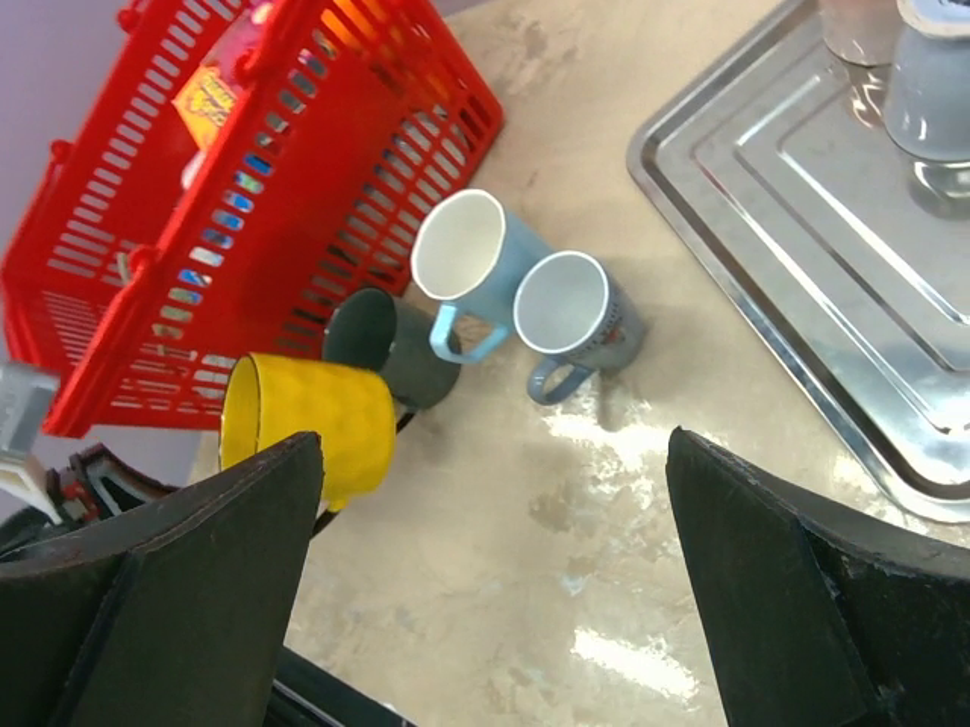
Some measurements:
(1) Spin the picture a full turn in its own plane. Which side of the blue-grey ceramic cup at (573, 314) is the yellow mug on then, left or right?
Solution: left
(2) If this image were shown on a transparent display and viewed from its back, is the blue-grey ceramic cup to the right or left of the yellow mug?
Solution: left
